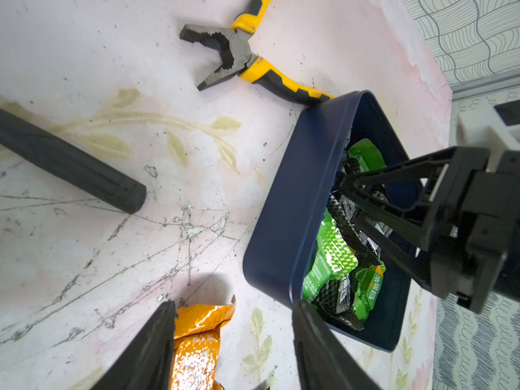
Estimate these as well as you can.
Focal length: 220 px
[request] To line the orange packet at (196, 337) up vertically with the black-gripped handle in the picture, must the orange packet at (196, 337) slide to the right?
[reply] no
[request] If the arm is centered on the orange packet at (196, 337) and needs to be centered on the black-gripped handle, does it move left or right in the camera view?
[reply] left
